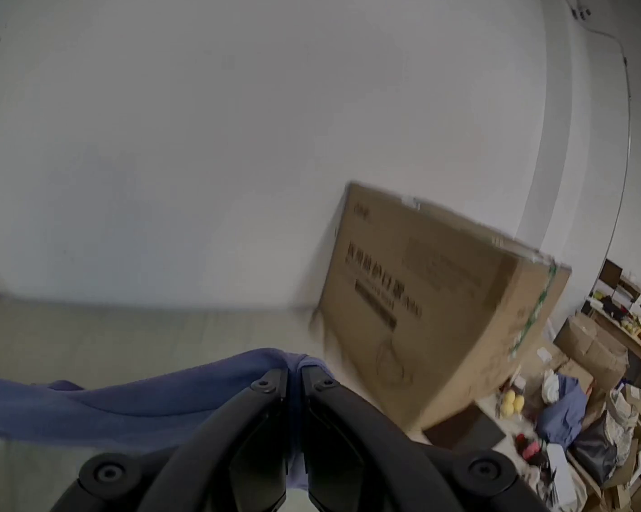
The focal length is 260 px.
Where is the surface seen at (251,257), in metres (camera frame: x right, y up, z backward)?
(-0.224, -0.005, -0.810)

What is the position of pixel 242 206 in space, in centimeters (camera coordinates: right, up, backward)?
(-23.0, 14.8, -72.9)

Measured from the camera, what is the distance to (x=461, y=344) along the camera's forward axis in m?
0.423

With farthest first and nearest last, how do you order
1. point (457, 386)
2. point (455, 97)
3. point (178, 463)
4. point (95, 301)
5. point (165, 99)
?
point (455, 97) > point (95, 301) > point (165, 99) > point (457, 386) > point (178, 463)

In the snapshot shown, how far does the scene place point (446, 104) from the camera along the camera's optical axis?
2.665 ft

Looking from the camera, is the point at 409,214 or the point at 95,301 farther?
the point at 95,301

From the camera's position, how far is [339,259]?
2.889ft

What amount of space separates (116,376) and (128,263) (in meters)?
0.359

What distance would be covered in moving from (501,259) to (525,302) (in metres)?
0.136

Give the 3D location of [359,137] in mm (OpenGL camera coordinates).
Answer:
(128, 377, -765)

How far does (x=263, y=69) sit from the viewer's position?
1.878 feet

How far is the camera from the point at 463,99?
32.60 inches

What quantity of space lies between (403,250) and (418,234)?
0.060 meters

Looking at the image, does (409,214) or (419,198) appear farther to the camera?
(419,198)

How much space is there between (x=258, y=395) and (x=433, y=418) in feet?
2.093

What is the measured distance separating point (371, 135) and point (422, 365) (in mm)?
690

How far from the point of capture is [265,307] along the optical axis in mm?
895

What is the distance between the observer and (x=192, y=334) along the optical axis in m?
0.659

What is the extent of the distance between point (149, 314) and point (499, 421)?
3.778 feet

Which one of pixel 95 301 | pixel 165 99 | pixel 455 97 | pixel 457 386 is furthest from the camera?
pixel 455 97

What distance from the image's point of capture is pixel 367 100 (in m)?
0.715

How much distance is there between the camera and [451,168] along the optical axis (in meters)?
0.963

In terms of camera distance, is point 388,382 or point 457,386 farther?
point 388,382
